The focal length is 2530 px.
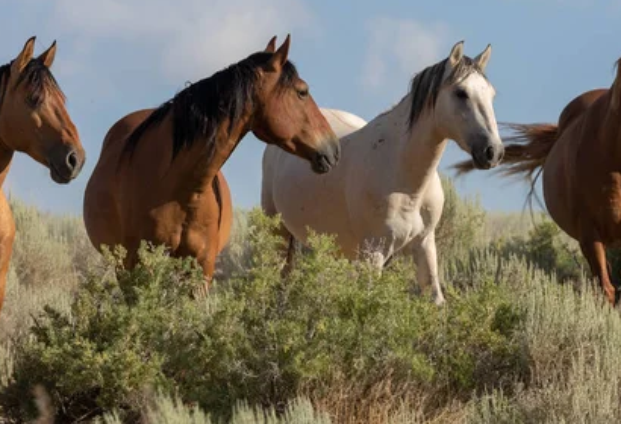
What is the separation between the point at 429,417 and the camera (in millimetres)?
13980

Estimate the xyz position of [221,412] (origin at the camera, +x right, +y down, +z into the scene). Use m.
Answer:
(-0.46, 1.03, 13.04)

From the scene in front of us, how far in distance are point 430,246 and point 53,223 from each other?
22.9 metres

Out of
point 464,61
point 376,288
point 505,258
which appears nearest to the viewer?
point 376,288

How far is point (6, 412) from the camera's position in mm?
15732

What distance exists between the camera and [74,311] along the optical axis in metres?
14.8

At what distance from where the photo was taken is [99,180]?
1681cm

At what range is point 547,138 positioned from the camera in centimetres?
2298

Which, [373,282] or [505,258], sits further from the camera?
[505,258]

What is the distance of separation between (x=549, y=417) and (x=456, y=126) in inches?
199

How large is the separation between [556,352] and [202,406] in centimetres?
263

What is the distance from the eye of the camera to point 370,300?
45.1 feet

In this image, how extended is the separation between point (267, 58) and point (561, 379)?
3.01 metres

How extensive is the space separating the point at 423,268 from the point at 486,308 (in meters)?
3.30

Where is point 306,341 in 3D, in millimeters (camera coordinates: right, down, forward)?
(-20, 677, 13248)

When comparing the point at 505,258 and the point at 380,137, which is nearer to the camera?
the point at 380,137

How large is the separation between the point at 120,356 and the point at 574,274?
44.3 feet

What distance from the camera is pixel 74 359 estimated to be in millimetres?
14425

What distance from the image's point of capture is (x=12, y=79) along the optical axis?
45.7 feet

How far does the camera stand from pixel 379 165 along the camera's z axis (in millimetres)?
18320

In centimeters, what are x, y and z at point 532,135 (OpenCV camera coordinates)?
(203, -70, 2319)

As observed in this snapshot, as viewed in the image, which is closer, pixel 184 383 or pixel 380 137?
pixel 184 383

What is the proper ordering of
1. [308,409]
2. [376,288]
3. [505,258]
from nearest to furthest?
[308,409] → [376,288] → [505,258]
